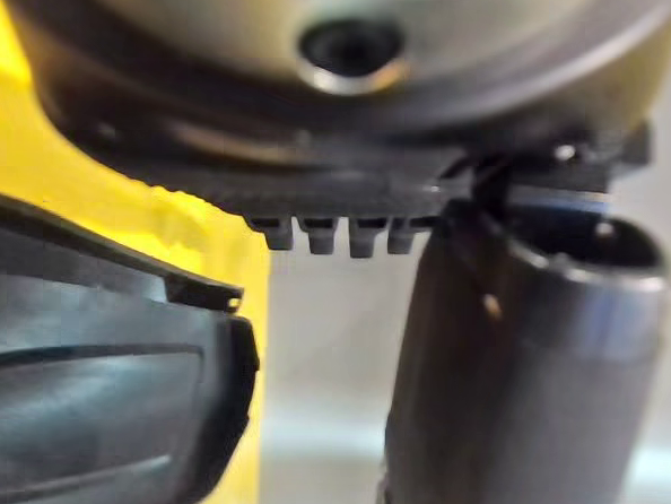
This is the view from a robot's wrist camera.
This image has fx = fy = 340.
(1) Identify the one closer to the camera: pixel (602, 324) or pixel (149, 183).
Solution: pixel (602, 324)
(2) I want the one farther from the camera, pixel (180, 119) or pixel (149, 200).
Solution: pixel (149, 200)
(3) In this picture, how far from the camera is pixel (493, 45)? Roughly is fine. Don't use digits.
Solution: four centimetres
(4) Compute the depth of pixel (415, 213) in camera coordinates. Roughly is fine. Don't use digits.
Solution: six centimetres
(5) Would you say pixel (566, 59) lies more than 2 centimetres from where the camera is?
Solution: yes
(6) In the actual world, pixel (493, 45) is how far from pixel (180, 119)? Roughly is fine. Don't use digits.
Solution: four centimetres
